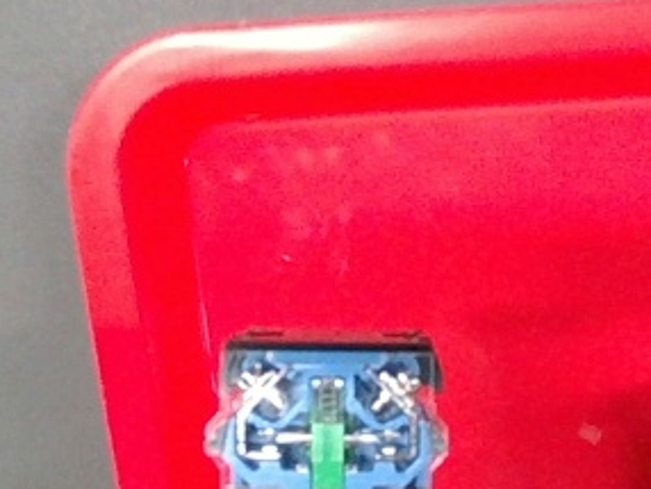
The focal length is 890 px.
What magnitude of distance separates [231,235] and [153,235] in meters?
0.023

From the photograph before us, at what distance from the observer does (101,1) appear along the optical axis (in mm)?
251

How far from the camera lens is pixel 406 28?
0.221 metres

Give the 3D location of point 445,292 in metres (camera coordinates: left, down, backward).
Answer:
(-0.035, 0.014, -0.255)

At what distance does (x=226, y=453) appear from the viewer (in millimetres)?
141

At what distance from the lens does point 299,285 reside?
0.258 metres

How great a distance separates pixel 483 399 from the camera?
0.260 m

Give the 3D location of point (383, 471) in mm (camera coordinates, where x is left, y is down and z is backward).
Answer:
(-9, 36, -137)

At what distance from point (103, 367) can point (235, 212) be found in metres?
0.056

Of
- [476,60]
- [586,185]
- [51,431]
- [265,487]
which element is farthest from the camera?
[51,431]

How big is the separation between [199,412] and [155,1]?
0.117 m

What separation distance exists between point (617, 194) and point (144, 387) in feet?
0.468

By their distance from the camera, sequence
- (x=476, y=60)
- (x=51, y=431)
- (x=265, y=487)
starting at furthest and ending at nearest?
(x=51, y=431), (x=476, y=60), (x=265, y=487)

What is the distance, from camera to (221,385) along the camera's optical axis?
0.143m

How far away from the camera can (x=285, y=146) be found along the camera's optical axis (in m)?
0.251

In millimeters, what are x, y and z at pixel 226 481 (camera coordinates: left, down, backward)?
(16, 39, -145)

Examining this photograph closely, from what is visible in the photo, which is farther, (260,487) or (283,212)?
(283,212)

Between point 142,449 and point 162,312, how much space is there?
0.039 metres

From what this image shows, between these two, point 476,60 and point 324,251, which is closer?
point 476,60

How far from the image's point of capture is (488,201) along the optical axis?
24.9 cm

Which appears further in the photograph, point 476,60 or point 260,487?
point 476,60

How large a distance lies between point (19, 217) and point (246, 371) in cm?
14.7

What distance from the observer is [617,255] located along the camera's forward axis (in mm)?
248
